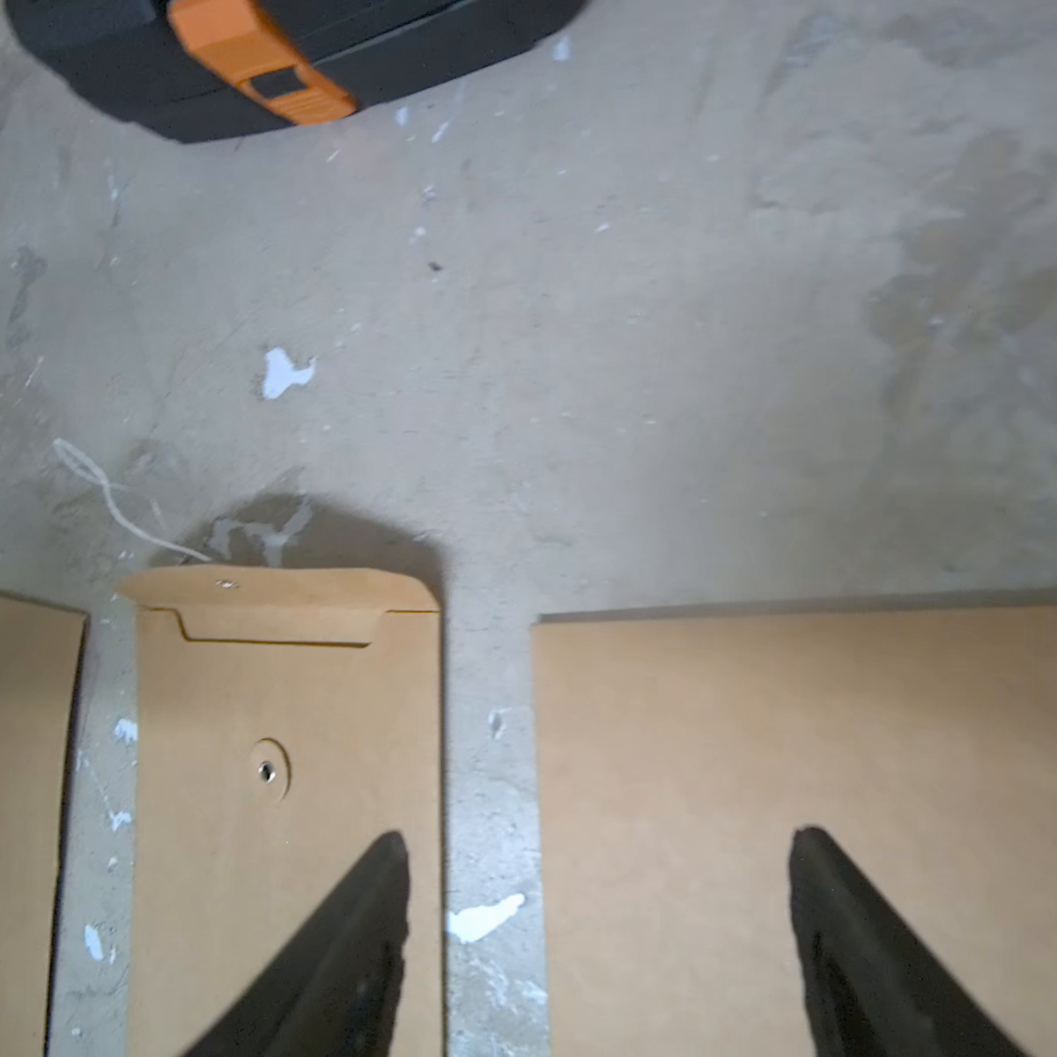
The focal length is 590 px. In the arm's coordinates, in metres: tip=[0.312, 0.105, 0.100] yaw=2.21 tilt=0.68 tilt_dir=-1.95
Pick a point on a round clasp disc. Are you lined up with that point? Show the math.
Round clasp disc: pixel (268, 770)
Spot straight below the gripper: (718, 739)
Gap right in the picture ≈ -0.191 m
Gap up in the picture ≈ -0.030 m
Picture right, in the arm's axes = (cos(yaw), sin(yaw)) = (cos(2.21), sin(2.21)) = (-0.597, 0.803)
Picture up, in the arm's axes = (-sin(yaw), cos(yaw)) = (-0.803, -0.597)
Move = gap right × picture right + gap up × picture up = -0.191 × (-0.597, 0.803) + (-0.030) × (-0.803, -0.597) = (0.138, -0.135) m
Goal = tip + move = (0.312, 0.105) + (0.138, -0.135) = (0.450, -0.030) m
Distance to move = √(0.138² + (-0.135)²) = 0.193 m
Lined up (within 0.02 m)? 0.193 ≥ 0.02, so no
